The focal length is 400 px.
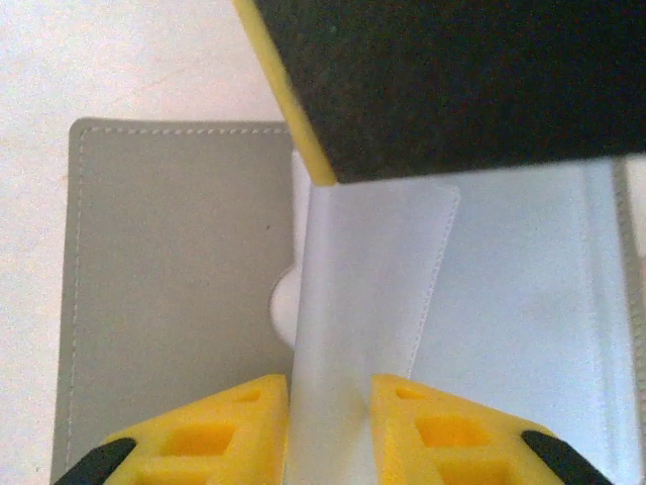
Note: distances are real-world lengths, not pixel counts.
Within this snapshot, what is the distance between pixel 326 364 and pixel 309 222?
0.130 ft

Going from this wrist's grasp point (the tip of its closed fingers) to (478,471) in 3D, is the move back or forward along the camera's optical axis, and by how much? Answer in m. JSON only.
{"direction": "back", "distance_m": 0.036}

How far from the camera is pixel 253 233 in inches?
4.70

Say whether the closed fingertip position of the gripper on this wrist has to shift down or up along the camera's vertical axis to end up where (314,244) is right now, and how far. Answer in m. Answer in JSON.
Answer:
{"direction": "up", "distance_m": 0.034}

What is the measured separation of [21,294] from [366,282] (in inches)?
4.03

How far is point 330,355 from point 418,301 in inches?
1.11

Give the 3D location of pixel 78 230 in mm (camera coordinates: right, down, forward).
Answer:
(-74, -3, 119)

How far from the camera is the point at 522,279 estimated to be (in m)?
0.11

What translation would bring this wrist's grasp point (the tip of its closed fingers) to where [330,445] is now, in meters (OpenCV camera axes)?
(0.000, 0.018, 0.010)

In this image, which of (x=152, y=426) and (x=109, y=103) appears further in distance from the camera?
(x=109, y=103)

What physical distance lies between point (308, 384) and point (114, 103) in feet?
0.34

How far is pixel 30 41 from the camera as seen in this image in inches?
4.91

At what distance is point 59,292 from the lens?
0.385ft

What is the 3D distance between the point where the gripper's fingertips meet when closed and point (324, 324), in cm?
1.9

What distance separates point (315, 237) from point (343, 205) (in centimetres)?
1.2

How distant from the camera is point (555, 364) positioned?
0.11 m

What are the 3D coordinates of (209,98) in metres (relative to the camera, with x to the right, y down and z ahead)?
(-0.036, -0.045, 0.123)

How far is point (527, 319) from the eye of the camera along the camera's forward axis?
109 mm

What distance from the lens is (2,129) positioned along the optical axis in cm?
12.2

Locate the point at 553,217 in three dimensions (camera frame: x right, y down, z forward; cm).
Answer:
(6.5, -0.7, 11.2)

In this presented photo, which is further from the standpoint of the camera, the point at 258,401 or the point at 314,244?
the point at 314,244

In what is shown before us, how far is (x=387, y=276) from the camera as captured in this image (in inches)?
4.33

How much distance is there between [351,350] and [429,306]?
0.03m

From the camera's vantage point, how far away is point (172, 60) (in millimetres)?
124

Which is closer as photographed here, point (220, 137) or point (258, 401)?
point (258, 401)
